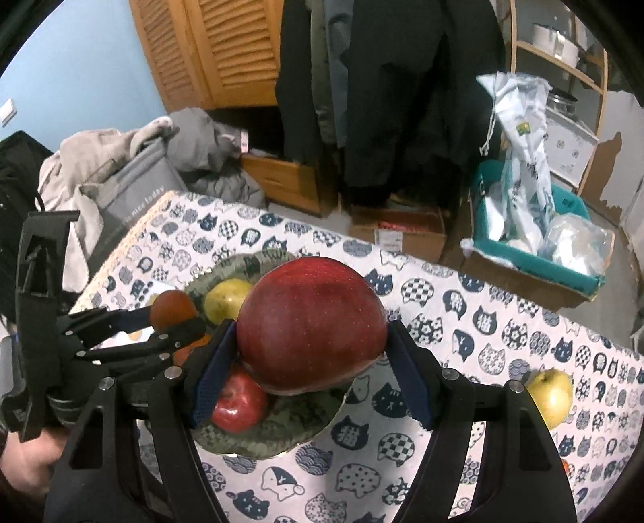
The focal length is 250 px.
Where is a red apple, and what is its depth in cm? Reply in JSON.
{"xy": [312, 324], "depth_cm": 9.2}
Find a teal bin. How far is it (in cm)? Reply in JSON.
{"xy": [488, 173], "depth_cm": 43.2}
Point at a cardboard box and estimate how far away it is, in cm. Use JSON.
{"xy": [423, 238], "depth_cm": 60.9}
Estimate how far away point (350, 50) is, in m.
0.315
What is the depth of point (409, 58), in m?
0.284
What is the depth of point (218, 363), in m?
0.087
